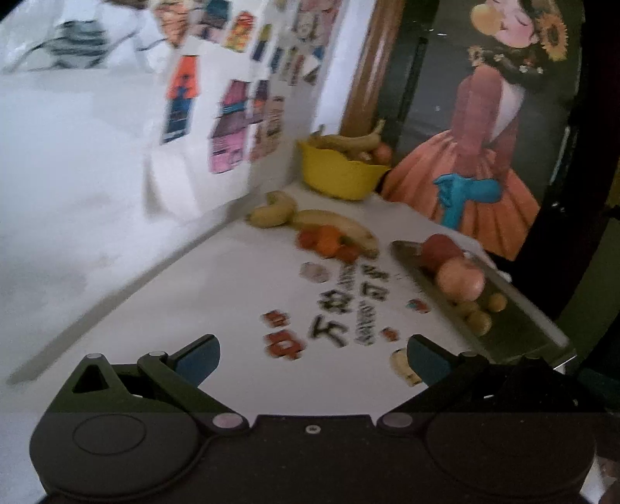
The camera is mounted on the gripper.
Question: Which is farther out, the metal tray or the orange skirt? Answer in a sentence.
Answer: The farther one is the orange skirt.

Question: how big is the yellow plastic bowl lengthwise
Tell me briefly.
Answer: 16.5 cm, roughly.

